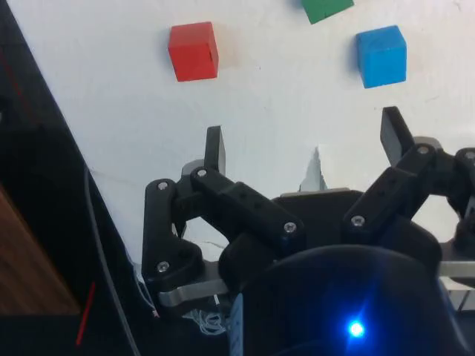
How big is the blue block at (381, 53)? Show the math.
True size ≈ 6.8 cm
Edge pixels: (377, 29), (388, 84)
Size in pixels = √((388 − 377)² + (84 − 29)²) = 56 px
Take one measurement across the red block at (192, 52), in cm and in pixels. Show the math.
True size ≈ 6.8 cm
Edge pixels: (189, 23), (196, 80)
Size in pixels = √((196 − 189)² + (80 − 23)²) = 57 px
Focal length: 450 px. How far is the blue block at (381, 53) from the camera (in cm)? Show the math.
Distance from the camera = focal length × true size / size in pixels = 450 × 6.8 / 56 = 54.6 cm
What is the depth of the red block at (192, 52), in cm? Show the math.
Distance from the camera = focal length × true size / size in pixels = 450 × 6.8 / 57 = 53.7 cm
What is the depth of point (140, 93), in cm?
63.6
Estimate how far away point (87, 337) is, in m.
1.132
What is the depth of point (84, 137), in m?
0.698
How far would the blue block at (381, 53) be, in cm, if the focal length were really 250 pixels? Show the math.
Distance from the camera = focal length × true size / size in pixels = 250 × 6.8 / 56 = 30.4 cm
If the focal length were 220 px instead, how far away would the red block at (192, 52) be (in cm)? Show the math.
Distance from the camera = focal length × true size / size in pixels = 220 × 6.8 / 57 = 26.2 cm
